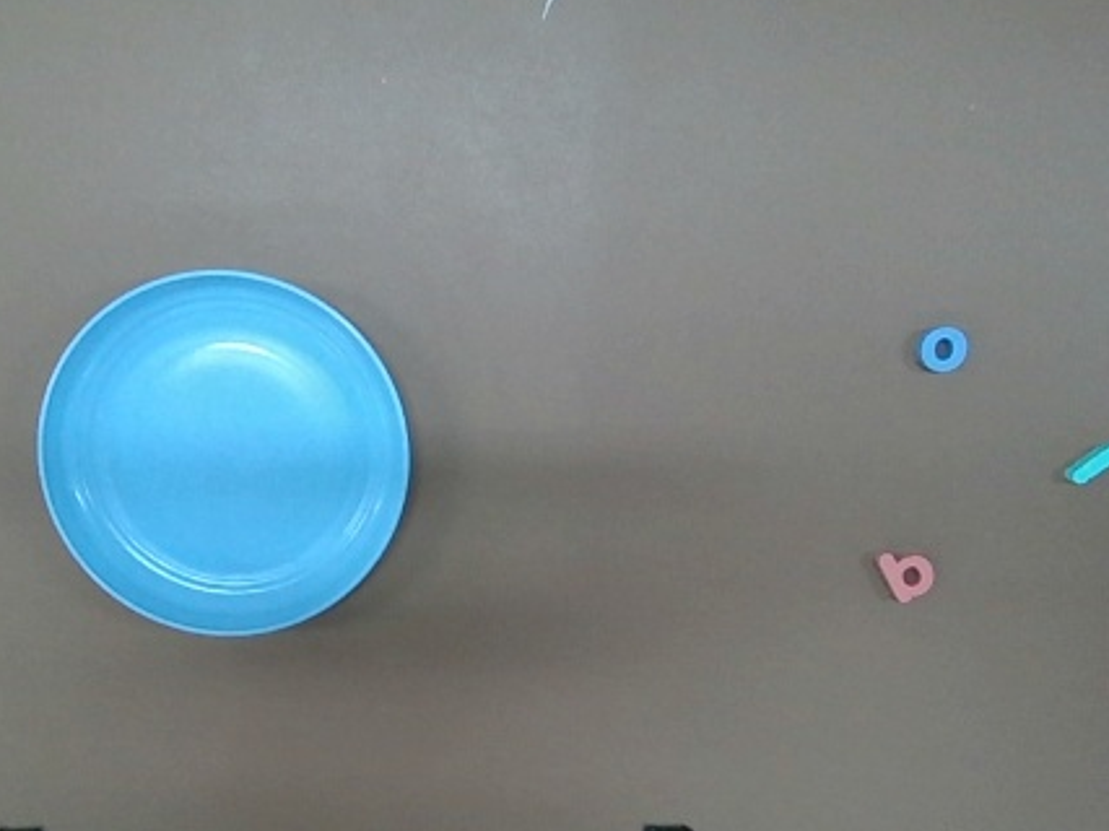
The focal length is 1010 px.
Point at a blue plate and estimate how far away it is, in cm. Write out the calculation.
Position in the image: (222, 419)
Opposite edges: (40, 453), (409, 453)
Apparent span = 409 - 40 = 369 px
Real span ~ 19.6 cm
Depth = focal length * real span / apparent span = 1010 * 19.6 / 369 = 53.6 cm
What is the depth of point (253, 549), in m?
0.56
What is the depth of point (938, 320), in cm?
54.2
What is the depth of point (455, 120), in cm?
52.4
